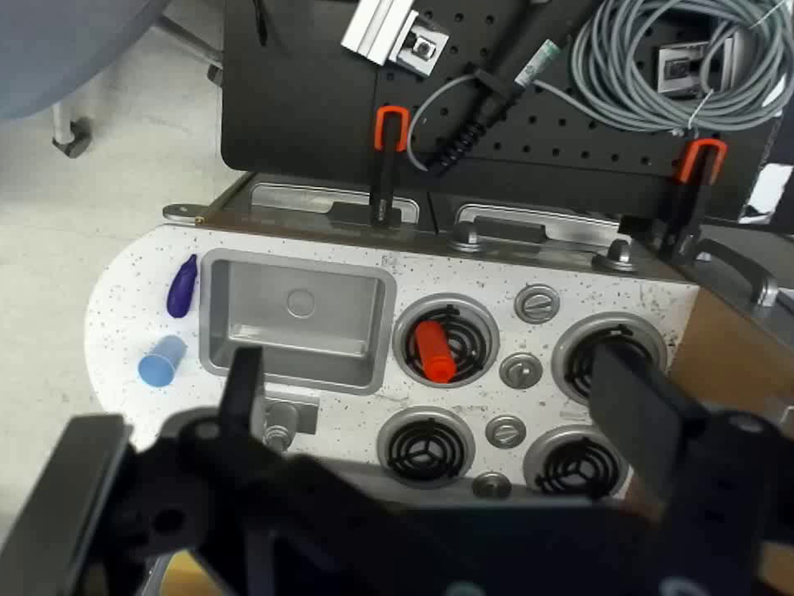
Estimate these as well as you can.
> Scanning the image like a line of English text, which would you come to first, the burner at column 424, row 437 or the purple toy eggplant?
The purple toy eggplant
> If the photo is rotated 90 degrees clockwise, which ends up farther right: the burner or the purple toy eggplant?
The purple toy eggplant
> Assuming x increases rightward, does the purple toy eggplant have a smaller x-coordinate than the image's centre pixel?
Yes
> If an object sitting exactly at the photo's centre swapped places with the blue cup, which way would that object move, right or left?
Left
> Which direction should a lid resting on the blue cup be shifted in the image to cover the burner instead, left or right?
Right
